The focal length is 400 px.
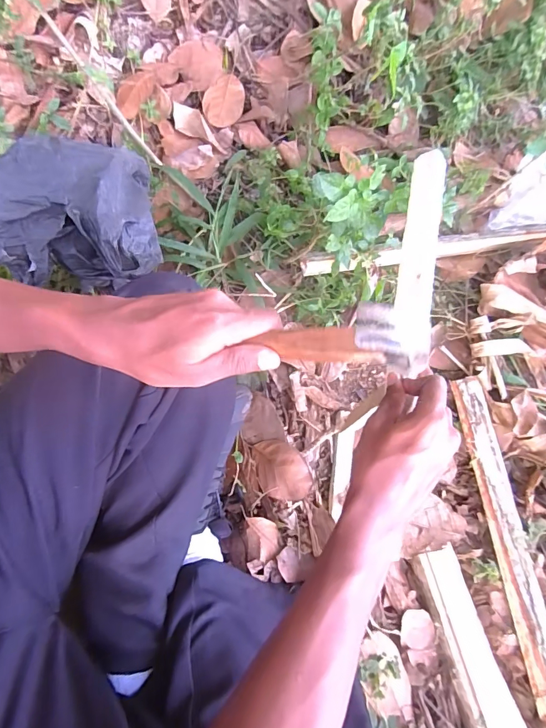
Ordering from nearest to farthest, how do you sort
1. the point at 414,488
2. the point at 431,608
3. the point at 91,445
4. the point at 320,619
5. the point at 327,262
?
the point at 320,619 → the point at 414,488 → the point at 91,445 → the point at 431,608 → the point at 327,262

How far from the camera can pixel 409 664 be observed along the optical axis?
0.48m

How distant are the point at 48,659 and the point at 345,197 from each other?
1.775 ft

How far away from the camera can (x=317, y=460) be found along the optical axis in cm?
57.5

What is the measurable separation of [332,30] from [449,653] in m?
0.94

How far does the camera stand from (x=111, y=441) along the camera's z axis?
1.306 feet

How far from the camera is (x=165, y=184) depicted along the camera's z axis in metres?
0.61

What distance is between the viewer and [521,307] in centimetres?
58.7

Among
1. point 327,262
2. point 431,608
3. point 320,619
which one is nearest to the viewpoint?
point 320,619

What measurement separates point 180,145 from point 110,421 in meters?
0.49

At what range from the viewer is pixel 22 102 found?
59.7 cm

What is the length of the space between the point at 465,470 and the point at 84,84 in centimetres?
81.7

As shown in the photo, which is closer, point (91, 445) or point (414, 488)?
point (414, 488)

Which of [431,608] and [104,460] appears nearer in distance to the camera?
[104,460]

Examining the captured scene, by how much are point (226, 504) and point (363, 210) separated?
1.384 ft

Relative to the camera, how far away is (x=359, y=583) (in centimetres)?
27.2

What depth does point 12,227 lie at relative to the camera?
1.493ft

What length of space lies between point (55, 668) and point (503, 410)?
609mm

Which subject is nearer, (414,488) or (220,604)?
(414,488)

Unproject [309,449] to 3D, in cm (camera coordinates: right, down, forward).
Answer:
(5.2, 12.2, 57.2)

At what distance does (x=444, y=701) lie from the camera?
1.517 ft

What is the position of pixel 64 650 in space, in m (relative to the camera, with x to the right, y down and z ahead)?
(-0.195, 0.267, 0.372)

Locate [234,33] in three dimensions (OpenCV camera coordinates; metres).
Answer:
(-0.067, -0.578, 0.696)
